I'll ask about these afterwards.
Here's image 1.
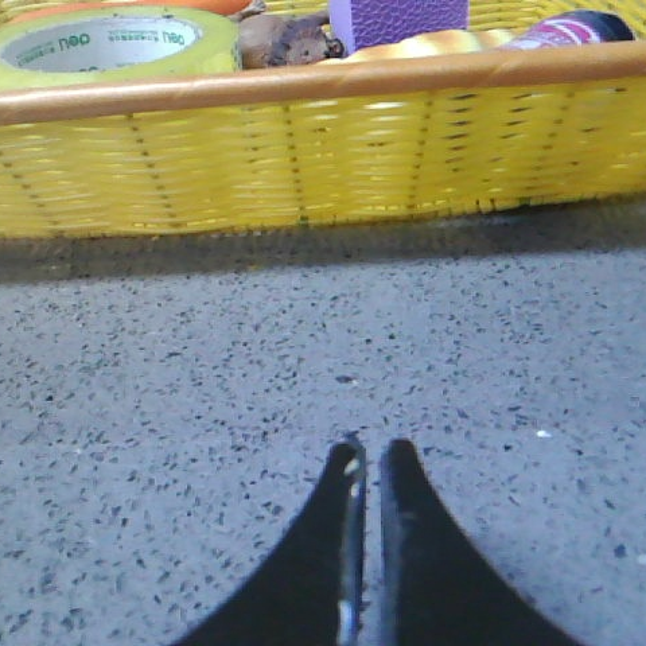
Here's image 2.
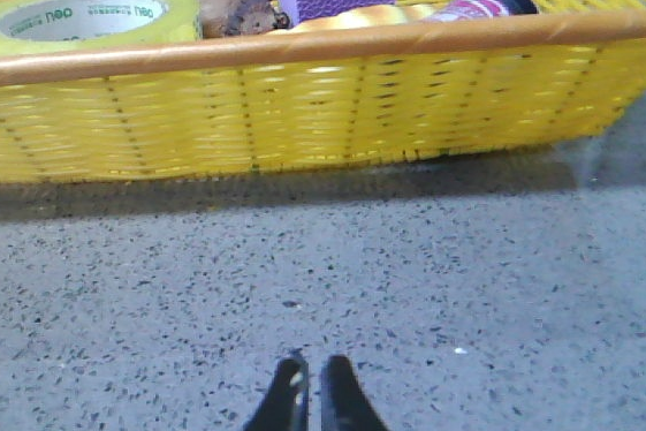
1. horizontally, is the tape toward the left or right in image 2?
left
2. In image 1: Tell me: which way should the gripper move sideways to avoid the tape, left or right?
right
